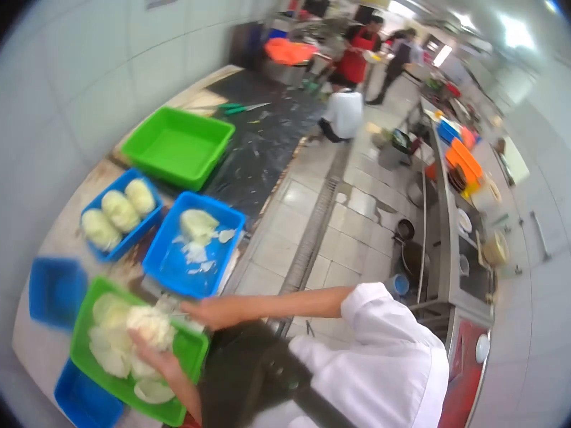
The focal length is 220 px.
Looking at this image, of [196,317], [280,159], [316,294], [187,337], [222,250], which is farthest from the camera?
[280,159]

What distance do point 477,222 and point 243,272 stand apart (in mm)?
2050

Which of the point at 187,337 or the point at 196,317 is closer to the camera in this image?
the point at 196,317

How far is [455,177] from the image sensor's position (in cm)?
138.9

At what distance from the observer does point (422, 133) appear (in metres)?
2.292

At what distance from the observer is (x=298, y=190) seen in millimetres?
2106

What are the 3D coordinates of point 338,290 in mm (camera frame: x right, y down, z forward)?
(131, 189, 510)

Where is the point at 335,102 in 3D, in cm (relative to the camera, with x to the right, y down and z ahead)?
(48.0, -108.5, 189.9)

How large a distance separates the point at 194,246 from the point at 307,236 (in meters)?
1.334

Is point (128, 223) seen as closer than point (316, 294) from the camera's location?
No

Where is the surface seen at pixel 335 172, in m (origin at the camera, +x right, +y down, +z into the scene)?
(0.560, -0.472, 2.384)

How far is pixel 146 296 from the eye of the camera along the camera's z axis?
57.7cm

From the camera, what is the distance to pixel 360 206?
2.180 metres

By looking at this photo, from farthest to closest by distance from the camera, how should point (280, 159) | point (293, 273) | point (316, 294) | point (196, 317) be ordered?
point (293, 273)
point (280, 159)
point (316, 294)
point (196, 317)

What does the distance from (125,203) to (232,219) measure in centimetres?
38.3

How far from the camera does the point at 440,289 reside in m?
1.006

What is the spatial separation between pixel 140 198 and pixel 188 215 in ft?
0.595

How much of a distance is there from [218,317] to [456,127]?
103.92 inches

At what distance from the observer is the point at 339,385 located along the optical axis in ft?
0.598

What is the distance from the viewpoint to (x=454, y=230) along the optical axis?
45.96 inches

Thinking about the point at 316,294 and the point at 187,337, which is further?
the point at 187,337

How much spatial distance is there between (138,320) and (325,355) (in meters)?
0.370

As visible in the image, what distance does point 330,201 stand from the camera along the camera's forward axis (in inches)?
84.55
